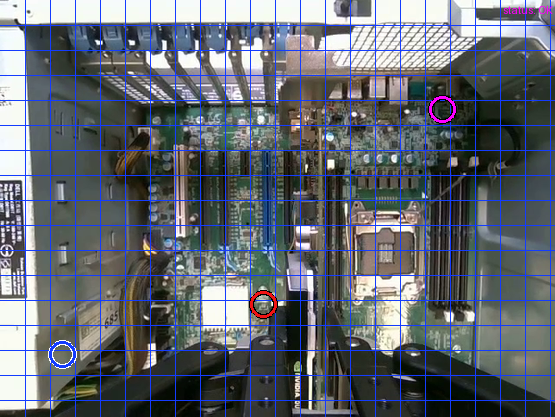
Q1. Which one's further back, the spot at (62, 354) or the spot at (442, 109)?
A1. The spot at (442, 109).

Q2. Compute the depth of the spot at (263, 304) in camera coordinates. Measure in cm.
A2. 33.7 centimetres.

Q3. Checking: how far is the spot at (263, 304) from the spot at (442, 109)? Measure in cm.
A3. 25.7 centimetres.

